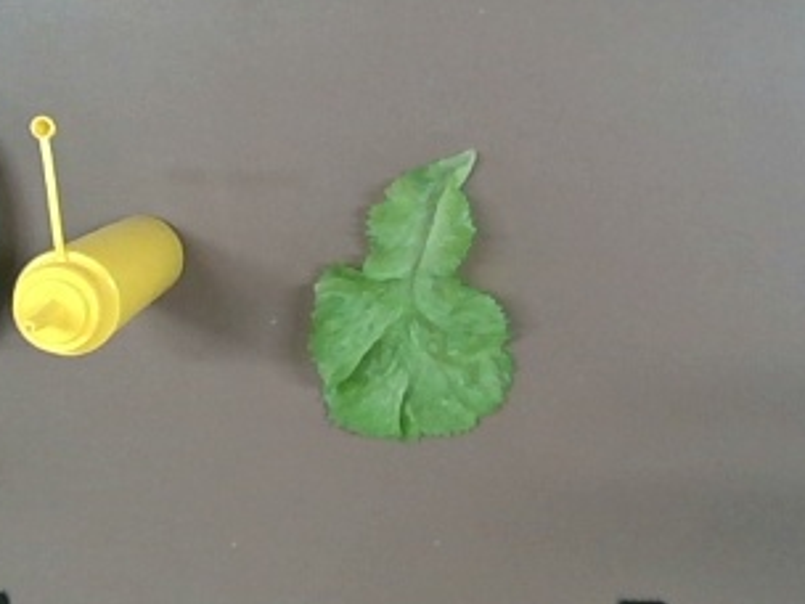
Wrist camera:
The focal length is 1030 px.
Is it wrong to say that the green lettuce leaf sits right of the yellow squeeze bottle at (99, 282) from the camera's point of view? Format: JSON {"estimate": "no"}
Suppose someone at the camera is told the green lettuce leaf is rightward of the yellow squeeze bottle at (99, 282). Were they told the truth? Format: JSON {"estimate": "yes"}
